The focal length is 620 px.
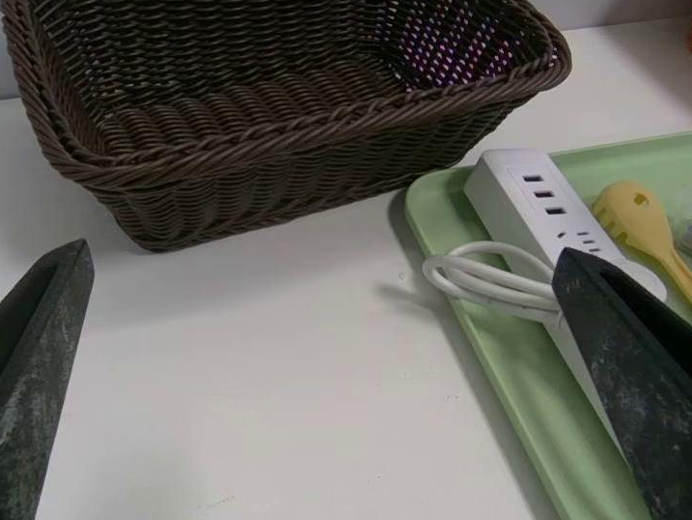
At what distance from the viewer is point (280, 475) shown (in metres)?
0.29

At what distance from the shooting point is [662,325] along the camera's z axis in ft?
0.33

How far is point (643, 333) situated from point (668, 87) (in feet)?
1.68

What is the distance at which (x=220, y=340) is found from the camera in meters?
0.33

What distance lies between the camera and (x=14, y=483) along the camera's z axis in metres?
0.08

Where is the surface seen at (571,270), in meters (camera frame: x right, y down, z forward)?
(0.041, 0.002, 0.121)

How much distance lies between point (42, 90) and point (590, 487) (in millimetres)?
328

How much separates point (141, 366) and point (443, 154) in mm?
224

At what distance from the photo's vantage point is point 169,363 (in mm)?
319

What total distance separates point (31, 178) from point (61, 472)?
211 millimetres

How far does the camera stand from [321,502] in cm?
28.3

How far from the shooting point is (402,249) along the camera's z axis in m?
0.39

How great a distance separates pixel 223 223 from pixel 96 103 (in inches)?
5.68

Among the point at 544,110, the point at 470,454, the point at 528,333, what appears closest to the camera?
the point at 470,454

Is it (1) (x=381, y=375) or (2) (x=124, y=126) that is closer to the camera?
(1) (x=381, y=375)

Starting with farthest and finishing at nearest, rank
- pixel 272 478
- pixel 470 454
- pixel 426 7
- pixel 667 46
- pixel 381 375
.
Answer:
1. pixel 667 46
2. pixel 426 7
3. pixel 381 375
4. pixel 470 454
5. pixel 272 478

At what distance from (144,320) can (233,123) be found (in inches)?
6.57

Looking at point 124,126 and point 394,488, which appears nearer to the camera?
point 394,488

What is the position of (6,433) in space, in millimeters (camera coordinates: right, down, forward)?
(-43, 22, 74)

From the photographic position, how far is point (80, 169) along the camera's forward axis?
0.27 meters

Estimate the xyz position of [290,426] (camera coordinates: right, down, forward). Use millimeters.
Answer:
(-28, 83, 305)

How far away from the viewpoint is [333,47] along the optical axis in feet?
1.61
